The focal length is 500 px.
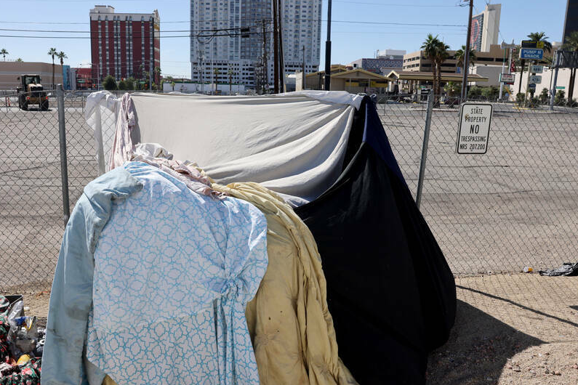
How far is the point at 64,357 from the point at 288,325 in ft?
4.38

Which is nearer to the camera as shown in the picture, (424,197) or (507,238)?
(507,238)

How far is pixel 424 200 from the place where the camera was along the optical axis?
8.94 metres

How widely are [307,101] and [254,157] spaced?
654 mm

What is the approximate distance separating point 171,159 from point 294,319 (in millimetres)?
1584

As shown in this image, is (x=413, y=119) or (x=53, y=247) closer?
(x=53, y=247)

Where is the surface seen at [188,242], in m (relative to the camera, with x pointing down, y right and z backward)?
(0.29, -0.58, -2.91)

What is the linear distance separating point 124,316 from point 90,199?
2.29 feet

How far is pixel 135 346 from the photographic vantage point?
9.49ft

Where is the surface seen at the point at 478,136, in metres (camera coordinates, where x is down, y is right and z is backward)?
(-0.53, 1.78, -4.82)

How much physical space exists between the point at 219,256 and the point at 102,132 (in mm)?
2847

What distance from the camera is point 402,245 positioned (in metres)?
3.55

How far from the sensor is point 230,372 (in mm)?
2896

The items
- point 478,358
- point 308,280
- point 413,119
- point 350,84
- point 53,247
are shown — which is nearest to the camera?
point 308,280

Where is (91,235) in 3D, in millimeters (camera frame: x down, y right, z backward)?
(244, -1112, -2823)

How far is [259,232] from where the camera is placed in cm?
303

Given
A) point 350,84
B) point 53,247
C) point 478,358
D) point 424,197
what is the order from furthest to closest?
point 350,84 → point 424,197 → point 53,247 → point 478,358

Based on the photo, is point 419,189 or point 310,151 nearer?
point 310,151

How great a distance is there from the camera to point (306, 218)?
348 centimetres

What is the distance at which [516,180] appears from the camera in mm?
11299

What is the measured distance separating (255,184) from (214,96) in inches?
63.0

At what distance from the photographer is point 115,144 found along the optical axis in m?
4.80

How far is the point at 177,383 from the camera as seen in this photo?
297 cm
